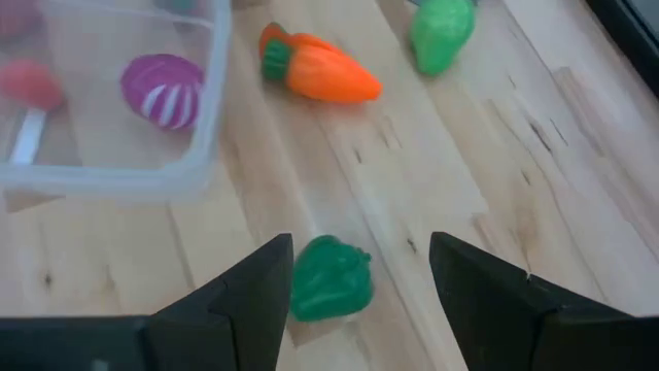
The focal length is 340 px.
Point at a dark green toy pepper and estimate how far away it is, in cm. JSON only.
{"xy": [333, 284], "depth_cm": 18.5}
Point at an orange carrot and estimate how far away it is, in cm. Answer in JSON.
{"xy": [323, 75], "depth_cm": 23.8}
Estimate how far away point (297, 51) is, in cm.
23.8
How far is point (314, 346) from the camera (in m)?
0.212
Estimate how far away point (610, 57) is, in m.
0.331
